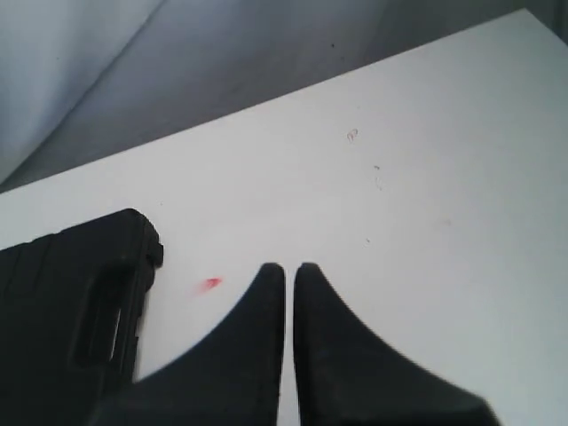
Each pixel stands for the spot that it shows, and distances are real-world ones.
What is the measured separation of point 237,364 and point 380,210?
0.415 metres

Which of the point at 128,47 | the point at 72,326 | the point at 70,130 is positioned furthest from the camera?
the point at 70,130

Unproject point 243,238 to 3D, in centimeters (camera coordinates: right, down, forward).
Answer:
(-4.6, 5.0, 50.7)

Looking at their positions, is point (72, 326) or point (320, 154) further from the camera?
point (320, 154)

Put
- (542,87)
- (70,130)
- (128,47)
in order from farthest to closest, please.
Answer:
(70,130) > (128,47) > (542,87)

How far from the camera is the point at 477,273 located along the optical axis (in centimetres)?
38.9

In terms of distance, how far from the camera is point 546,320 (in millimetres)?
347

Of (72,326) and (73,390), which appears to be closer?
(73,390)

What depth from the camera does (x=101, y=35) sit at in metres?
0.853

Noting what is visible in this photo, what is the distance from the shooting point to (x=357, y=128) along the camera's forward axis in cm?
56.2

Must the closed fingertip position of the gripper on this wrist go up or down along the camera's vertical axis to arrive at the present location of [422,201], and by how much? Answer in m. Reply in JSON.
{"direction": "up", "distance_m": 0.028}

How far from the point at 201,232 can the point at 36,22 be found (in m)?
0.588

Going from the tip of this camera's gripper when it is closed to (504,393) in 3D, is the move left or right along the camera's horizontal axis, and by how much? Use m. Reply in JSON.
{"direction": "right", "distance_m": 0.161}

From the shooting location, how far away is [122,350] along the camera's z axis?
1.344 ft

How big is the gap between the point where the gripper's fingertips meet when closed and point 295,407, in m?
0.286

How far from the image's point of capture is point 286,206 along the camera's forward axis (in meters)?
0.517

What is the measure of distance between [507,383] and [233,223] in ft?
1.049

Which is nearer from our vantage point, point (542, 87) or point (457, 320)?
point (457, 320)

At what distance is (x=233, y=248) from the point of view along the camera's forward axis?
1.647 feet

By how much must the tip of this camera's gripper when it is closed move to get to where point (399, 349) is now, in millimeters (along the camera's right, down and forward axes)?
(96, 95, 249)

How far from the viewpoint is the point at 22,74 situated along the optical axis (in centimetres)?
88.8

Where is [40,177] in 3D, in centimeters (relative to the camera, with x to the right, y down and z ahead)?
(-59.4, -4.5, 108.0)

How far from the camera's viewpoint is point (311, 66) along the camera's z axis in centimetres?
95.5

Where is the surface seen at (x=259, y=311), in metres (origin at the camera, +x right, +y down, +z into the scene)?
(-0.005, 0.023, 0.088)

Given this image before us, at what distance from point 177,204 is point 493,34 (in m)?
0.480

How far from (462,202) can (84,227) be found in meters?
0.421

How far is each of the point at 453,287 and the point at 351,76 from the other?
357mm
